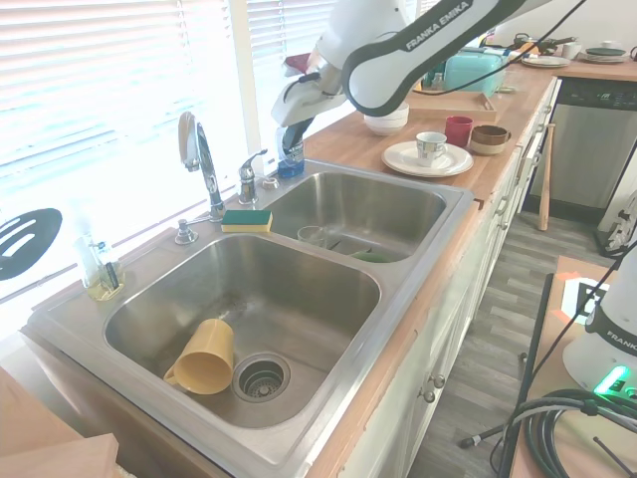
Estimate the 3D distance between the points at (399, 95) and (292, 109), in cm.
19.4
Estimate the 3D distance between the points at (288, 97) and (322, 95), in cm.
7.8
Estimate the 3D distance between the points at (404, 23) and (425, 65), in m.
0.122
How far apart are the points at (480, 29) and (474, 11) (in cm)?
2.2
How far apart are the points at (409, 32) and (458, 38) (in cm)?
6.1
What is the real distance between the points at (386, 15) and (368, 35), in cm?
3.7
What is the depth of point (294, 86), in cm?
63.9
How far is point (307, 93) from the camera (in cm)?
66.0
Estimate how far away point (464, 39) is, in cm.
49.1
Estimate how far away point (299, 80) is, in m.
0.637
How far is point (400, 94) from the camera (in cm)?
55.0
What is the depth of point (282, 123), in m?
0.684
